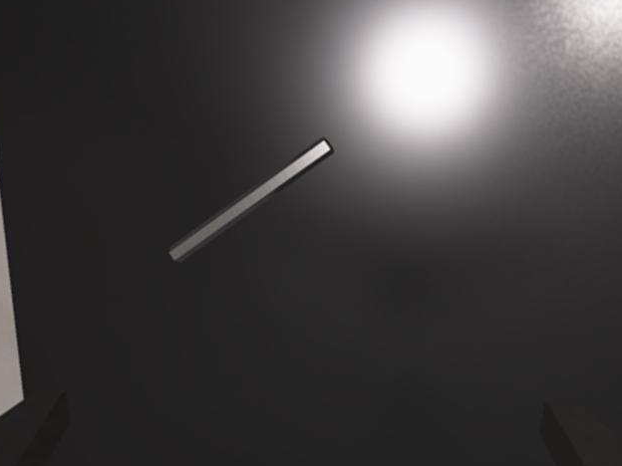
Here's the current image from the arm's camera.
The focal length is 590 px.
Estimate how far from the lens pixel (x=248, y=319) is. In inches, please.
7.3 in
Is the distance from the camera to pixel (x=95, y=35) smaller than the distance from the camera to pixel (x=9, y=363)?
yes
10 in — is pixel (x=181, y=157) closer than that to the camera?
yes
